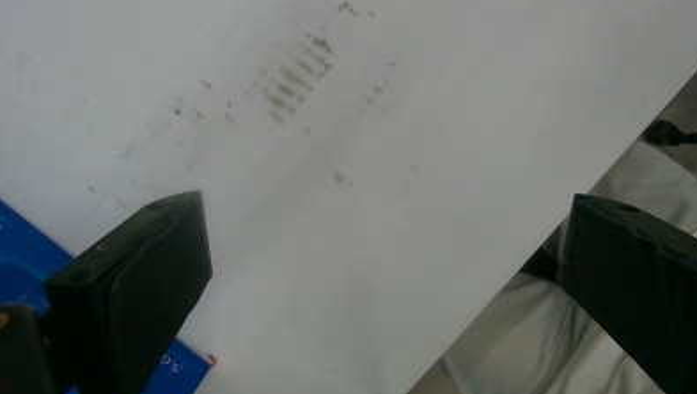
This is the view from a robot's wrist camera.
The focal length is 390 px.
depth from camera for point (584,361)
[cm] 41.9
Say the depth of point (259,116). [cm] 30.0
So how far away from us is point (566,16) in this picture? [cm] 29.5
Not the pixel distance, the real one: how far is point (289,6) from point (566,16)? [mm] 213
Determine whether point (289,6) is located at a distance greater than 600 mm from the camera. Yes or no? No
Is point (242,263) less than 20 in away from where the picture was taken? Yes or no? Yes
